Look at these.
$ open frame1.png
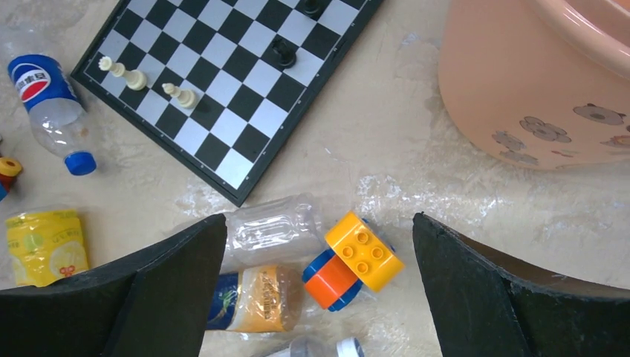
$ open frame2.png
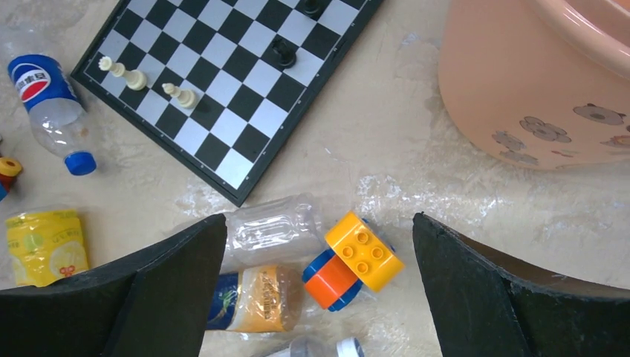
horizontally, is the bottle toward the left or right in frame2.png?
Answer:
left
